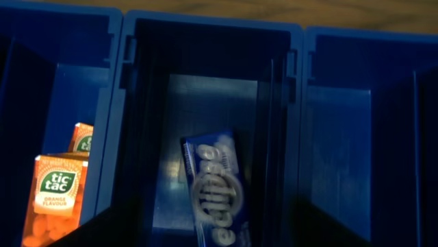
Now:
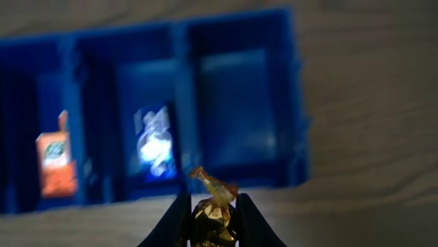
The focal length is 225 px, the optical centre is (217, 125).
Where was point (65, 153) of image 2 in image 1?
[73, 190]
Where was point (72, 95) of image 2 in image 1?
[113, 108]
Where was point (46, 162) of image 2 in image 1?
[42, 197]
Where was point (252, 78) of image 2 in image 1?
[351, 125]
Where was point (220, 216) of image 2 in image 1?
moved
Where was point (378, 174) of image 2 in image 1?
out of view
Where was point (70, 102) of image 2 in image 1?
[106, 119]
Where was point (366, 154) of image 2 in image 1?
out of view
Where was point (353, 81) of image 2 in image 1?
out of view
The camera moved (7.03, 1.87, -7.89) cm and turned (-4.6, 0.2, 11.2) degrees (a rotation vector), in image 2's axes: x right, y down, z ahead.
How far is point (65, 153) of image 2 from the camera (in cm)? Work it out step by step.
In image 1: (73, 190)
Lens distortion: small
Corrected for the turn = (73, 190) rotated by (4.6, -0.2, -11.2) degrees = (89, 197)
Parallax in y = 197 - 153 = 44 px
Pixels from centre = 197 - 125 = 72 px
Depth = (focal length * move down - pixels from centre * move ahead) / parallax = (225 * 1.87 - 72 * (-7.89)) / 44 = (420.75 - (-568.08)) / 44 = 988.83 / 44 = 22.5 cm
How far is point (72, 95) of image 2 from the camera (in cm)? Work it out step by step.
In image 1: (113, 108)
Lens distortion: small
Corrected for the turn = (113, 108) rotated by (4.6, -0.2, -11.2) degrees = (108, 111)
Parallax in x = 108 - 72 = 36 px
Pixels from centre = 108 - 217 = -109 px
Depth = (focal length * move right - pixels from centre * move ahead) / parallax = (225 * 7.03 - (-109) * (-7.89)) / 36 = (1581.75 - 860.01) / 36 = 721.74 / 36 = 20.0 cm
